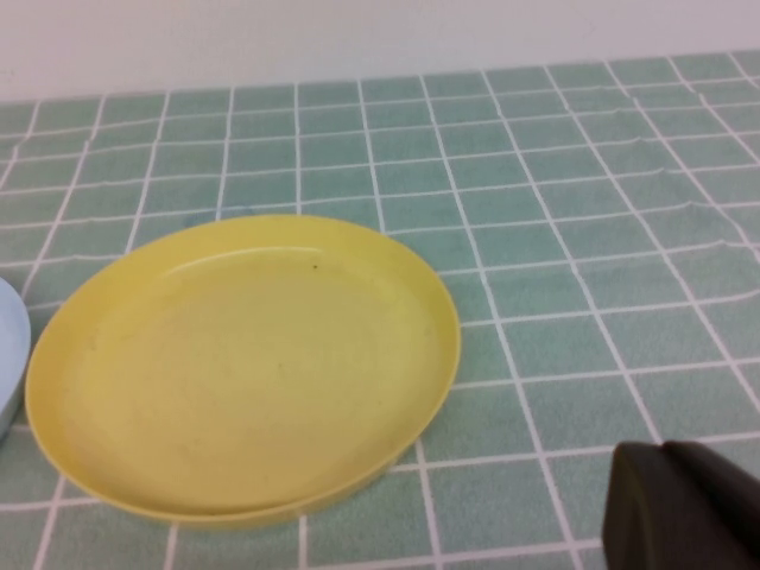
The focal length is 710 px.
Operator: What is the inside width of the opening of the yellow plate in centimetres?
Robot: 18.5 cm
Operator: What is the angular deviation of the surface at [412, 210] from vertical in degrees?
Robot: 90 deg
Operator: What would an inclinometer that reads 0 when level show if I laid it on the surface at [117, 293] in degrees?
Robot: 47 deg
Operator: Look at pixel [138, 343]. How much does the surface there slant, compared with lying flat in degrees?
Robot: 2 deg
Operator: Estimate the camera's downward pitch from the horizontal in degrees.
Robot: 40 deg
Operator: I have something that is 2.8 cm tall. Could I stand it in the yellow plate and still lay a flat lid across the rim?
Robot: no
